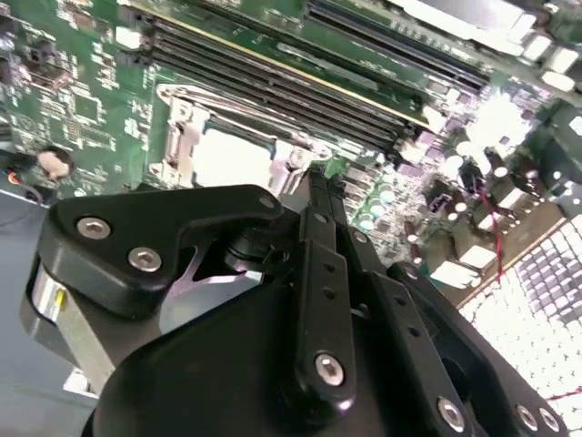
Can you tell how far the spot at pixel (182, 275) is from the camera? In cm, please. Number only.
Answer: 9.3
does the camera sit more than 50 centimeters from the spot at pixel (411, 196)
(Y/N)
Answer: N.
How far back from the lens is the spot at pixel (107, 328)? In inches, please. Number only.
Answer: 2.7
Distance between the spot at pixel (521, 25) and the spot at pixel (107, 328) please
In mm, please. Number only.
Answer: 126
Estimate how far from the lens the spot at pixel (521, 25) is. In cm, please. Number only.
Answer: 9.8
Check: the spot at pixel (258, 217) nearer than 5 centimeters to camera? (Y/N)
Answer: N.
